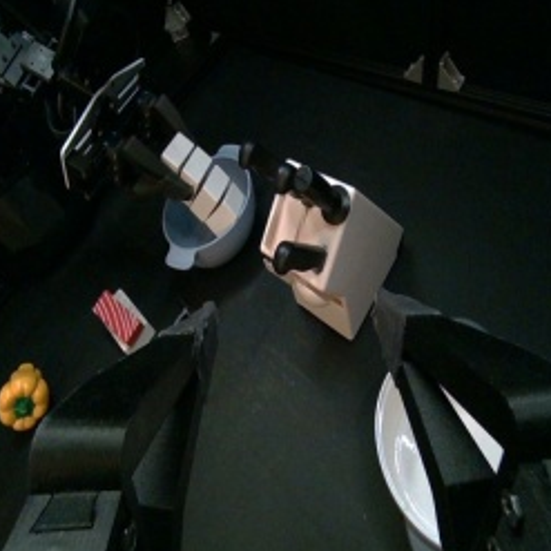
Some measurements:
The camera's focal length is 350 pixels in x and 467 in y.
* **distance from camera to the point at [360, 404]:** 36.1 centimeters.
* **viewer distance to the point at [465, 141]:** 47.6 centimeters.
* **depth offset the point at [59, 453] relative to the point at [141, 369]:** -2.3 centimeters.
